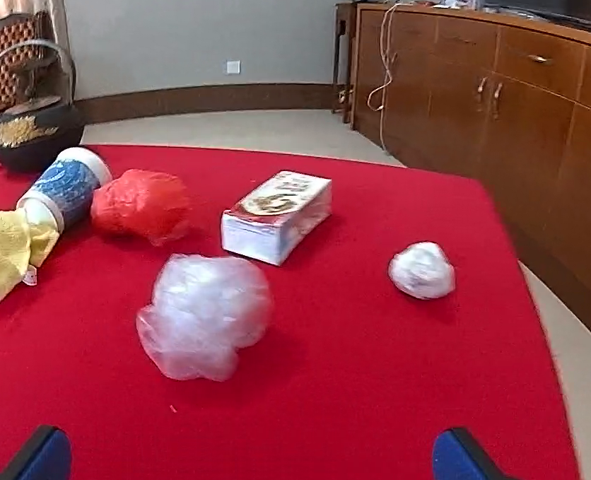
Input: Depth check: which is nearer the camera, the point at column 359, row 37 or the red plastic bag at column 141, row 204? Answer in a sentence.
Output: In the depth comparison of the point at column 359, row 37 and the red plastic bag at column 141, row 204, the closer one is the red plastic bag at column 141, row 204.
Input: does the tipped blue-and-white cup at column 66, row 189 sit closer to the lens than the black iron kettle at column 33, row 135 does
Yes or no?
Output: Yes.
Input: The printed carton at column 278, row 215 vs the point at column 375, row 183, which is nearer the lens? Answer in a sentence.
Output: Of the printed carton at column 278, row 215 and the point at column 375, row 183, the shallower in depth is the printed carton at column 278, row 215.
